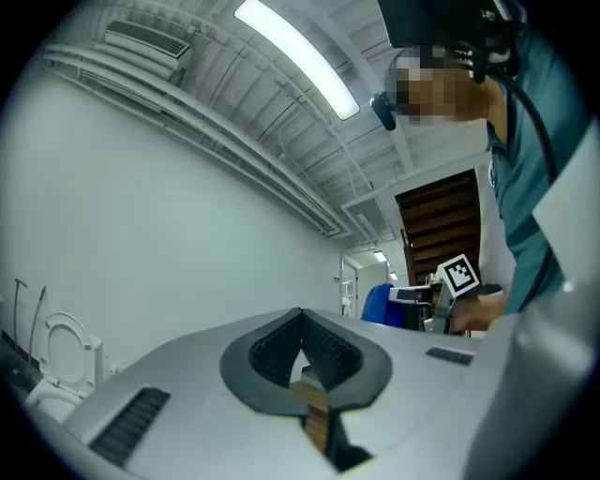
(1) Which is more close to camera, the blue cloth located at (375, 303) or point (271, 228)?
Solution: The blue cloth located at (375, 303).
(2) Check if point (218, 301) is closer to camera than point (252, 175). (yes/no)
Solution: Yes.
(3) Please tell me the depth of point (172, 228) as seen from the camera. Measure in m. No need to be exact.
Solution: 1.0 m.
